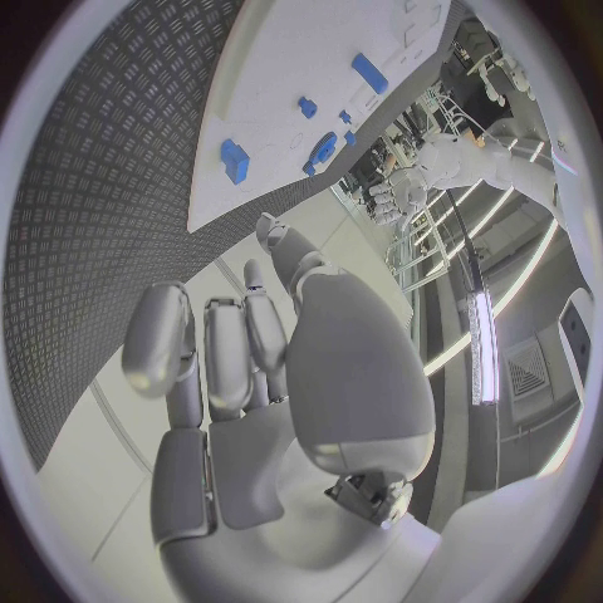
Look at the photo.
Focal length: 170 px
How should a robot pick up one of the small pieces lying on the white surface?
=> It should grip the piece gently by its sides and lift it straight up so it doesn't knock its neighbours.
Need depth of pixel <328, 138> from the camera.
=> About 23.6 cm from the camera.
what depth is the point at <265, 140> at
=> 14.8 cm, roughly.
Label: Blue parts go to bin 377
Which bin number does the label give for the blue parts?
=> Bin 377
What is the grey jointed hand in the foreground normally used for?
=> It is used by a robot to grasp, hold and move objects.
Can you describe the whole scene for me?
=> A grey robotic hand with jointed fingers fills the foreground of a round, fisheye-style view. Beyond it is a white surface with several blue pieces on it, next to a dark patterned area. On the right, there are another robotic arm and hand, bright strips of light and some equipment in the background.
